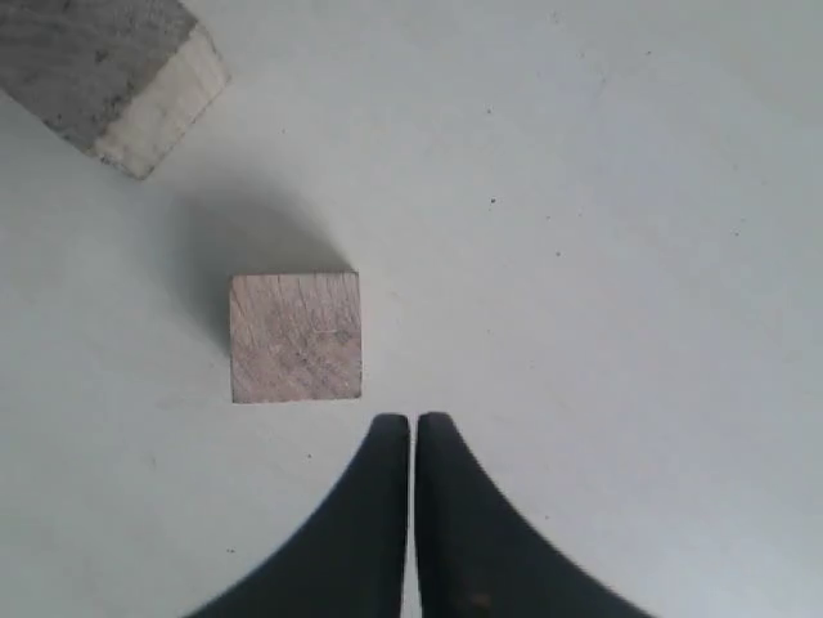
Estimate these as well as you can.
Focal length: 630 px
the smallest cube grip opening (millimeters)	37
camera-to-smallest cube distance (millimeters)	185
